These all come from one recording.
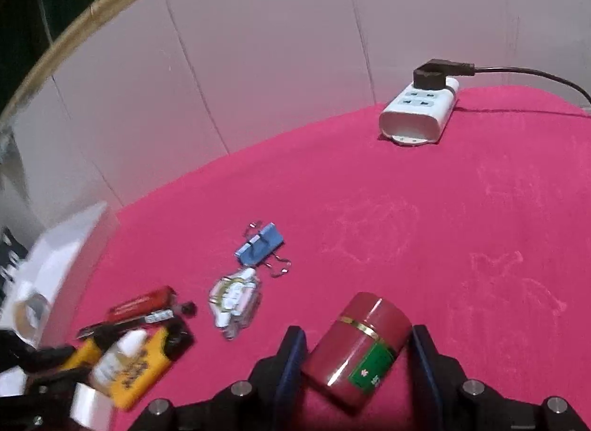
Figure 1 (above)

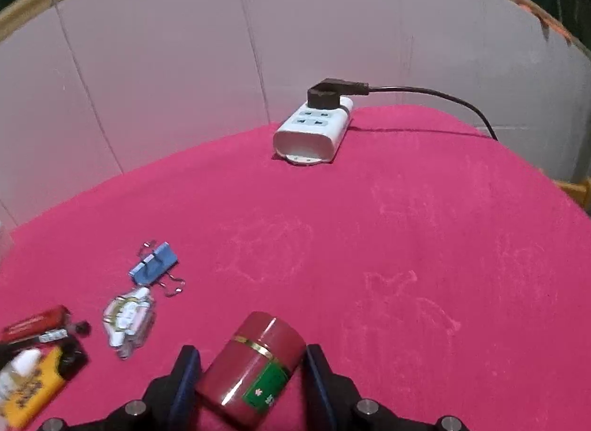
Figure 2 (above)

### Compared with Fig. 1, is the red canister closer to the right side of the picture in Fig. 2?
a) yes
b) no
b

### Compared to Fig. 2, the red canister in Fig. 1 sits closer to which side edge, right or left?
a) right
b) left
a

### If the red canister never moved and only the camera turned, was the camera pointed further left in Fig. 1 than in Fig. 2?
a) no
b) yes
b

